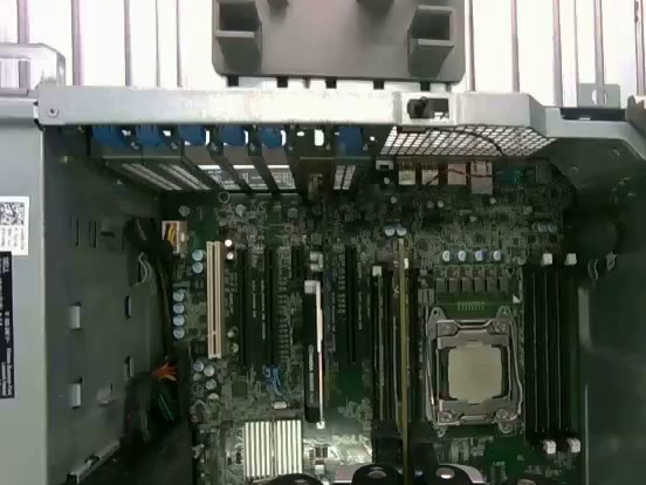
Q: Imagine wiping the image blank with a sideways stroke beginning at the left border. Does the CPU socket vanish ahead of the centre point?
A: No.
Q: Is a small leftward camera yaw a good way to centre the CPU socket?
A: No.
